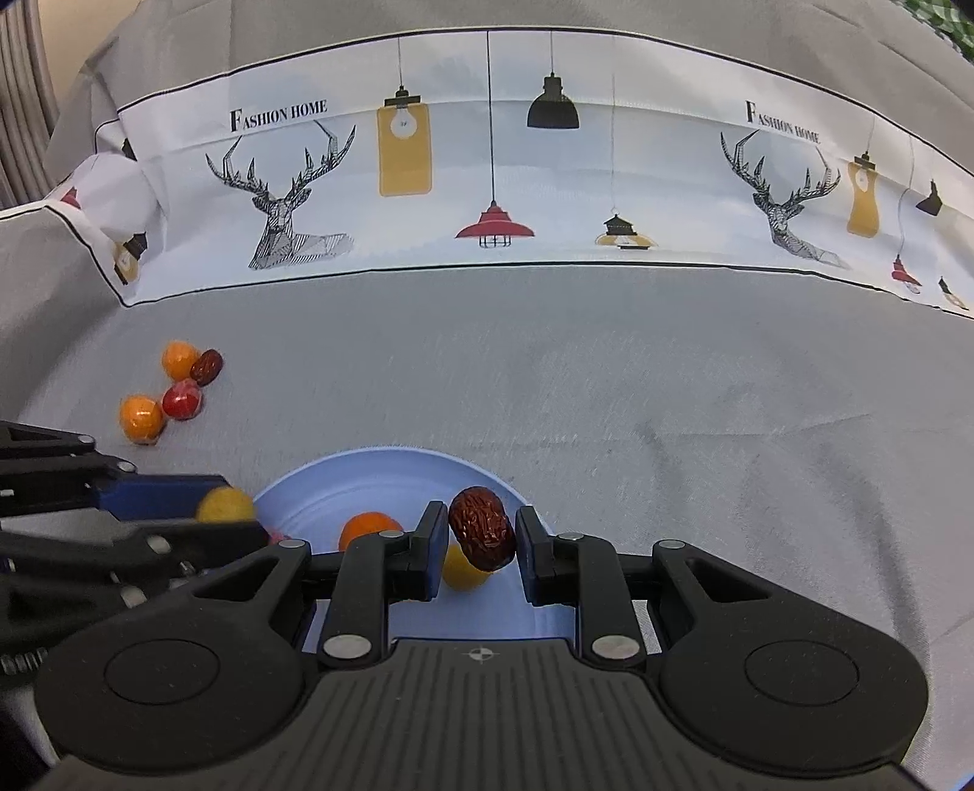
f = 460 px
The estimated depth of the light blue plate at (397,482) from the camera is 256 millimetres.
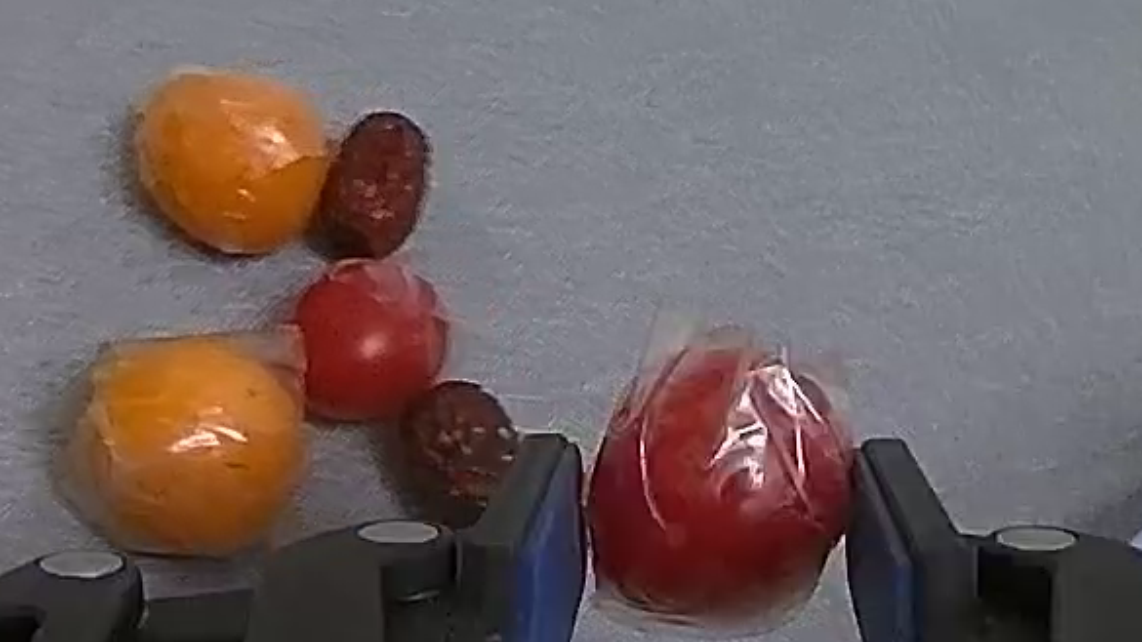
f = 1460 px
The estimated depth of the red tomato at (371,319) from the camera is 256 millimetres.
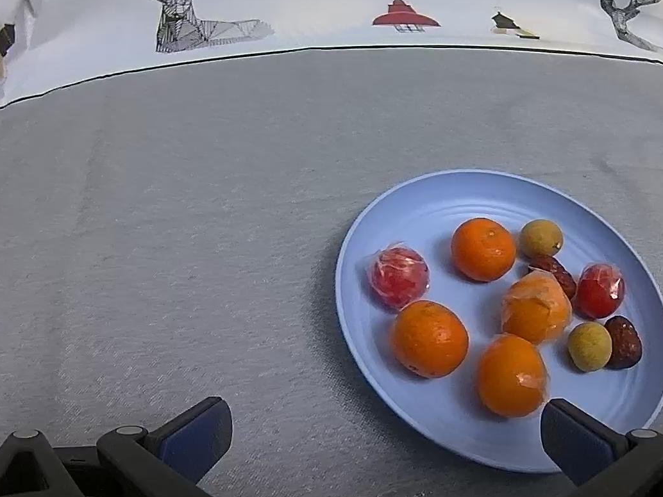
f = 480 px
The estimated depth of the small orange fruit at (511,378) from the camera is 215 millimetres.
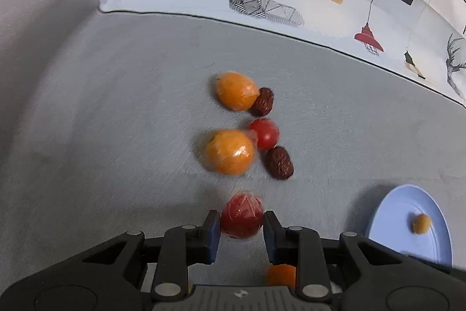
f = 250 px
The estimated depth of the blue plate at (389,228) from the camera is 253 millimetres.
